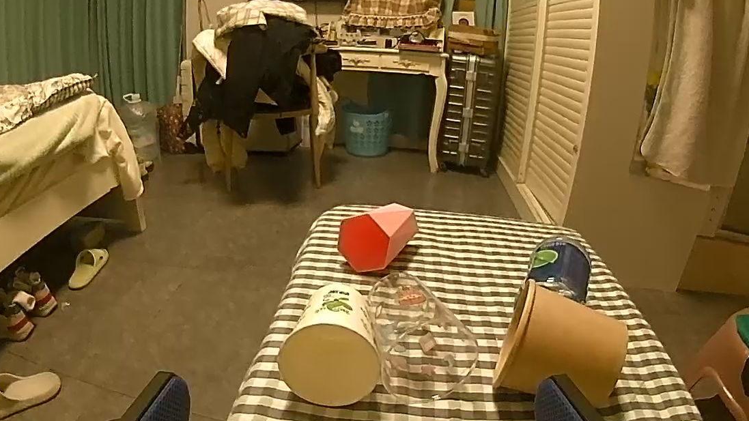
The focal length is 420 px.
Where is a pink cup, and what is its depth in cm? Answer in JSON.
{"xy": [378, 237], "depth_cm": 43.1}
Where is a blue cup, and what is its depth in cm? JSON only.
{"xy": [560, 261], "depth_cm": 36.2}
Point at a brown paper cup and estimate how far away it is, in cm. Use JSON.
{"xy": [562, 346], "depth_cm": 26.1}
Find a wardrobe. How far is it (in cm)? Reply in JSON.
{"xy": [569, 63], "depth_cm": 133.9}
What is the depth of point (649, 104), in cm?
104.9
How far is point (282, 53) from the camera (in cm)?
144.6
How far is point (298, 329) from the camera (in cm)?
27.1
